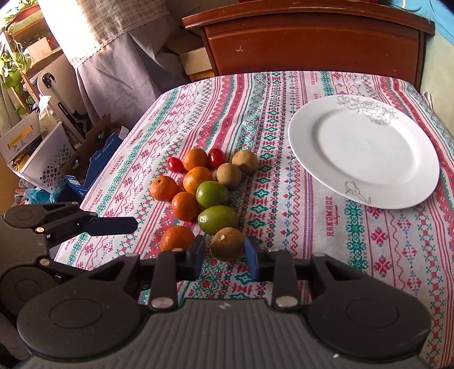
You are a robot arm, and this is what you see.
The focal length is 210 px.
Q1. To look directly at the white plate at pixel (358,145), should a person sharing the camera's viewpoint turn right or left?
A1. right

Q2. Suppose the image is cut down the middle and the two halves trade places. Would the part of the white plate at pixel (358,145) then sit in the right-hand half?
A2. no

